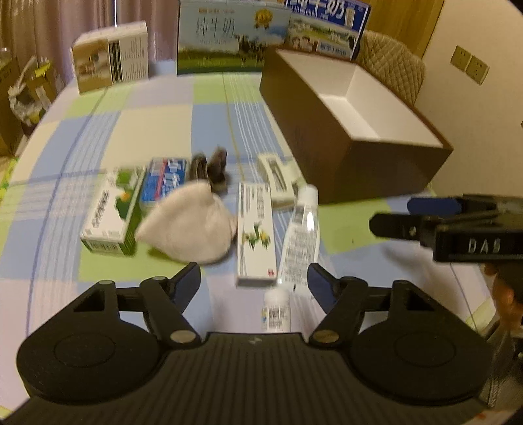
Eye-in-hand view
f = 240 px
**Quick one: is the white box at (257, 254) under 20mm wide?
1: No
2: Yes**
1

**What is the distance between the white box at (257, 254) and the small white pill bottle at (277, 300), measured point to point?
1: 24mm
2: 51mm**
2

